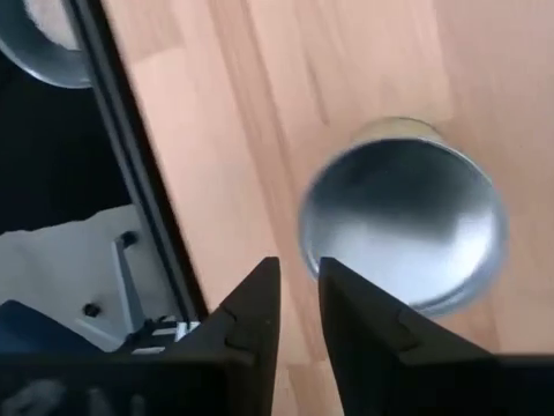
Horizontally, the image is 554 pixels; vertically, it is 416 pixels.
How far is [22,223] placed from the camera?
464 mm

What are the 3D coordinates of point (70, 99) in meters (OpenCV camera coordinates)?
(-0.213, -0.112, 0.380)

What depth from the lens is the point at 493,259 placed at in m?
0.114

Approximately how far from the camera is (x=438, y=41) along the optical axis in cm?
19.1

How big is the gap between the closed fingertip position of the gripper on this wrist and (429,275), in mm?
43

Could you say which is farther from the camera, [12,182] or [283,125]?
[12,182]

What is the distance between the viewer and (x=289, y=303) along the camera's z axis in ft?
0.846

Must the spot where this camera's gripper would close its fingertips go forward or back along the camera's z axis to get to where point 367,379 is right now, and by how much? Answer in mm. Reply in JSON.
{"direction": "back", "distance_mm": 41}

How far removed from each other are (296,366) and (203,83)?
0.673 feet

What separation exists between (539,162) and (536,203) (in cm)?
2.2

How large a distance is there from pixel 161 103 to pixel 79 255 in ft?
4.830

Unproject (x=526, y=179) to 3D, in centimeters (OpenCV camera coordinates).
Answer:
(13.0, -1.5, 19.6)

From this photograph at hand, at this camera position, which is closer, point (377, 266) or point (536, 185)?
point (377, 266)

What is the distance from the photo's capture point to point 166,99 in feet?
0.798

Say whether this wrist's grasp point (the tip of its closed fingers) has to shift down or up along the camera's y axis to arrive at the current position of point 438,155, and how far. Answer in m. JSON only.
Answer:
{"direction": "up", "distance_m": 0.034}

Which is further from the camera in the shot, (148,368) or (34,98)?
(34,98)

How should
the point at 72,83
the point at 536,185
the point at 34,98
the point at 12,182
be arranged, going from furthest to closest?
the point at 12,182 > the point at 34,98 > the point at 72,83 > the point at 536,185

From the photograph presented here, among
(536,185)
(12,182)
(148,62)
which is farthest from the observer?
(12,182)

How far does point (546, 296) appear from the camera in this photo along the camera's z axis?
0.209 meters

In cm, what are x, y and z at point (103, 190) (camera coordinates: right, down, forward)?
(-20.9, -2.2, 44.5)

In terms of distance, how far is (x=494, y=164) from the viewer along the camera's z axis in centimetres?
19.8

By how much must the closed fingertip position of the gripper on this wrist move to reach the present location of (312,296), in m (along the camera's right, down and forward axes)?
(0.015, 0.041, 0.142)

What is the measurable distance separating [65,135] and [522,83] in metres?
0.413

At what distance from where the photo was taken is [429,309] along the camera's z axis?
0.414ft

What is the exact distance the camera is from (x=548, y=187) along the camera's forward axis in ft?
0.637

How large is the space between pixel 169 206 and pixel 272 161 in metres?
0.087

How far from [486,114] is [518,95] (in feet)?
0.054
